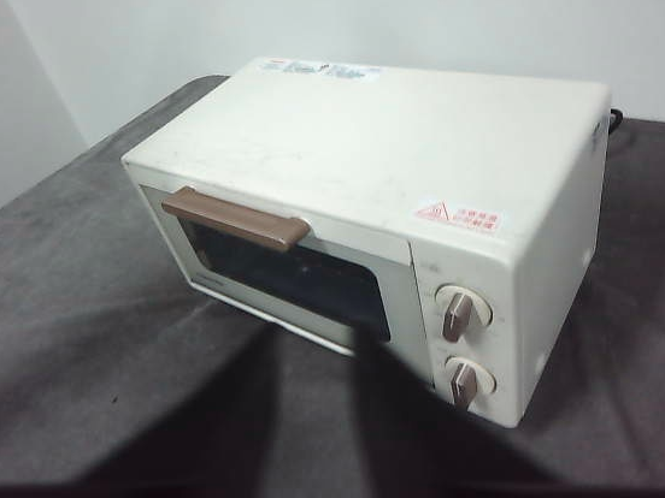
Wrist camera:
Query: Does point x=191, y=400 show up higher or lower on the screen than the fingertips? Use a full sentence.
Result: In the image, point x=191, y=400 appears lower than the fingertips.
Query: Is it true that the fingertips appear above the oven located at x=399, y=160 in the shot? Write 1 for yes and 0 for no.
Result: 0.
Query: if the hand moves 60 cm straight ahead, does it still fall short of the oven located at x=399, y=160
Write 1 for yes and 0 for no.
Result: 0
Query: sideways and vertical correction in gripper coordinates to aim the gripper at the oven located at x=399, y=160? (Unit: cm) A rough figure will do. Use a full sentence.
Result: Aligning the claw with the oven located at x=399, y=160 in the gripper frame takes 6 cm to the right and 4 cm down.
